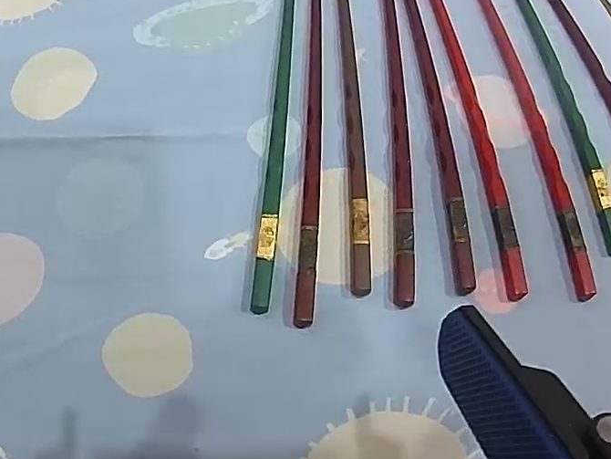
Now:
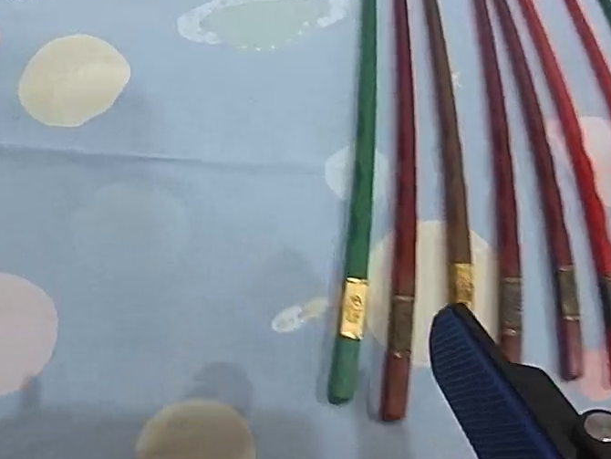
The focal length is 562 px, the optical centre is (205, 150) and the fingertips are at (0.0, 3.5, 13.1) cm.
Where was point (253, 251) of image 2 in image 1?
[194, 202]
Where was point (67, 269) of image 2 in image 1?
[51, 227]
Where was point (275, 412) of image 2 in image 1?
[209, 322]
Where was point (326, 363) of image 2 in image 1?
[249, 282]
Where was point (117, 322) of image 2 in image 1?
[88, 262]
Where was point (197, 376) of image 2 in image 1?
[149, 298]
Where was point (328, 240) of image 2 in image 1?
[251, 189]
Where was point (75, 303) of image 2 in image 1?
[57, 251]
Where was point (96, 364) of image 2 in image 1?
[73, 295]
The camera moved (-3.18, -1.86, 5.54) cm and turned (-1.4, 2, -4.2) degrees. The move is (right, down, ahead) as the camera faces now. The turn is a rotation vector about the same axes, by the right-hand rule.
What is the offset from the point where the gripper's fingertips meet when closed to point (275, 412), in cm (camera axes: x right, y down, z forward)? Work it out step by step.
Match in image 1: (209, 322)
Lens distortion: too large to triangulate
Depth ≈ 15.7 cm
Right of the camera ≈ 2.2 cm
Down from the camera ≈ 8.0 cm
Offset = (right, down, depth) - fingertips = (2.2, 8.0, 15.7) - (0.0, 3.5, 13.1) = (2.2, 4.5, 2.6) cm
Would the fingertips close on that exact spot? no
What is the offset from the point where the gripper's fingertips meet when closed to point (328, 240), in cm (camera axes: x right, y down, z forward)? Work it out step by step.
Match in image 1: (251, 189)
Lens distortion: small
With the camera's turn undone = (251, 189) rotated by (1.4, -2, 4.2) degrees = (229, 178)
Disparity in x = 229 - 328 = -99 px
Pixels from centre = 229 - 205 = 24 px
Depth = (focal length · move right - pixels from centre · move ahead) / disparity = (562 · (-3.18) - 24 · 5.54) / (-99) = (-1787.16 - 132.96) / (-99) = -1920.12 / (-99) = 19.4 cm
Right of the camera ≈ 4.4 cm
Down from the camera ≈ 3.2 cm
Offset = (right, down, depth) - fingertips = (4.4, 3.2, 19.4) - (0.0, 3.5, 13.1) = (4.4, -0.3, 6.3) cm
Would the fingertips close on that exact spot? no
